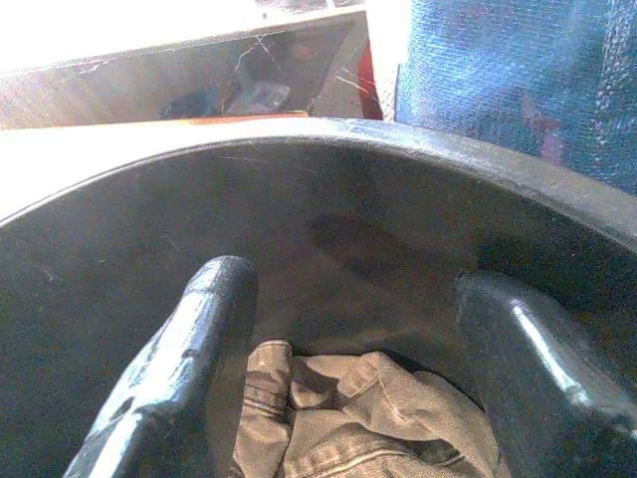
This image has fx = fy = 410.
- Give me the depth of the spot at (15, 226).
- About 13.8cm
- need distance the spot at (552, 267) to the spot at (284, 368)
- About 15.7cm
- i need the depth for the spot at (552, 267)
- About 8.3cm
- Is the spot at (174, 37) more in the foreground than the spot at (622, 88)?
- Nope
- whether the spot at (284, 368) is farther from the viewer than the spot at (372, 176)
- Yep
